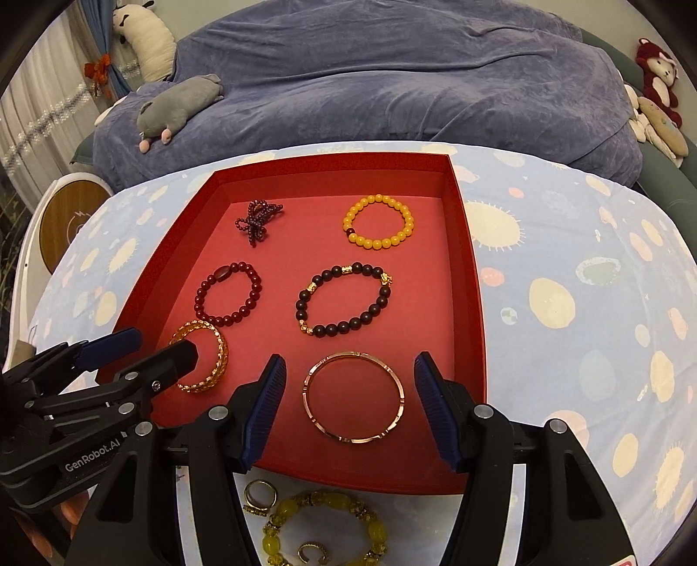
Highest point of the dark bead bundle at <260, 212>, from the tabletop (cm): 1.6
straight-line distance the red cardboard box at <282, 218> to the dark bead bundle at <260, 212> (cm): 2.4
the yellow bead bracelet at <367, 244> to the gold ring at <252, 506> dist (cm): 20.7
